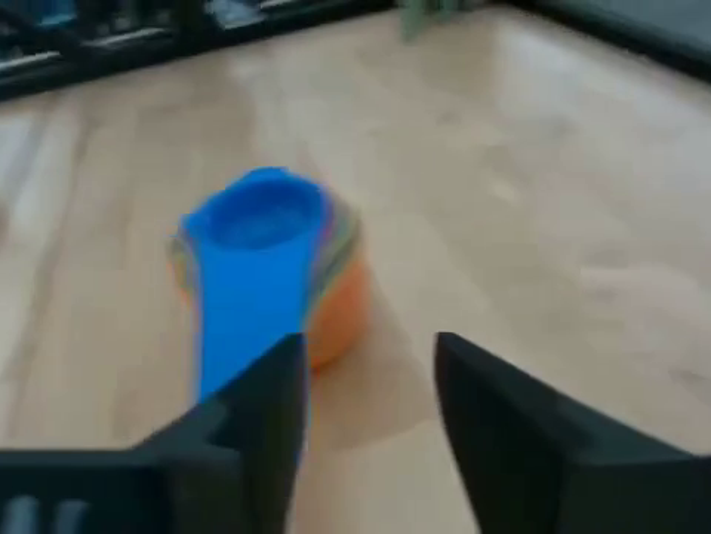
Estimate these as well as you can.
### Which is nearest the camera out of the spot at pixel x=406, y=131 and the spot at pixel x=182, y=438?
spot at pixel x=182, y=438

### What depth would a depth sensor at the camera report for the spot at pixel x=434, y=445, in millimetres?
187

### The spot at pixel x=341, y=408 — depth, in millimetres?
202

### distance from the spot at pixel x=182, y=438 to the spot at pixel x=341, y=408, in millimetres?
149

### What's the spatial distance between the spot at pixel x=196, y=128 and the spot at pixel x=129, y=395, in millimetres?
271

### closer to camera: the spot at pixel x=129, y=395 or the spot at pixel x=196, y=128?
spot at pixel x=129, y=395

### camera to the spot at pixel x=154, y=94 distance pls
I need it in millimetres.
484

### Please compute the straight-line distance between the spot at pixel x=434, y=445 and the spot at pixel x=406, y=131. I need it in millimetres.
255

